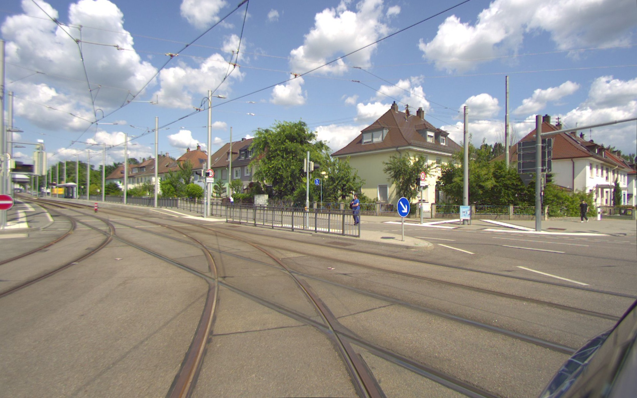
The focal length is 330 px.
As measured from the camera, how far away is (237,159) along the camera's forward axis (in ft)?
173

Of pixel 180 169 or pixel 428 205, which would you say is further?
pixel 180 169

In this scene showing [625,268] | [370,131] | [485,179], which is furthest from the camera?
[370,131]

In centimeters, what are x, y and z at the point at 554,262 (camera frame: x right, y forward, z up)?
(548, 752, -148)

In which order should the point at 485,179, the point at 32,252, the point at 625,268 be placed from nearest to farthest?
the point at 625,268, the point at 32,252, the point at 485,179

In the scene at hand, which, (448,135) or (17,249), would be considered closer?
(17,249)

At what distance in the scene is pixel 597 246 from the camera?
33.2 feet

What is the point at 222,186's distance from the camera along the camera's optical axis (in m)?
49.4

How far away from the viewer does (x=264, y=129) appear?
1482 inches

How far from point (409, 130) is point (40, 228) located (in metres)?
29.5

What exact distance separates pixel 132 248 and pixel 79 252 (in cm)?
119

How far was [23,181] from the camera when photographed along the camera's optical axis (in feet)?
118

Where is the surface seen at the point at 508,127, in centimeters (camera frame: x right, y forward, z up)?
(1698, 2873, 570)

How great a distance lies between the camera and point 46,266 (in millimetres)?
6787

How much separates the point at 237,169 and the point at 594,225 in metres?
43.3

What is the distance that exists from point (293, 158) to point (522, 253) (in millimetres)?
28956

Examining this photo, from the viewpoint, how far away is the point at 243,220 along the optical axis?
61.6 ft

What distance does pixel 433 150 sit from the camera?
31.9 meters

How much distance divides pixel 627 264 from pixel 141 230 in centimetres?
1553

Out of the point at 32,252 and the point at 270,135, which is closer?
the point at 32,252

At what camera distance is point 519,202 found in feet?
89.7

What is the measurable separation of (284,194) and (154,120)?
14612mm

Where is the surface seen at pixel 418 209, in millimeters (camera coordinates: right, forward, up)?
(8709, 27485, -1134)
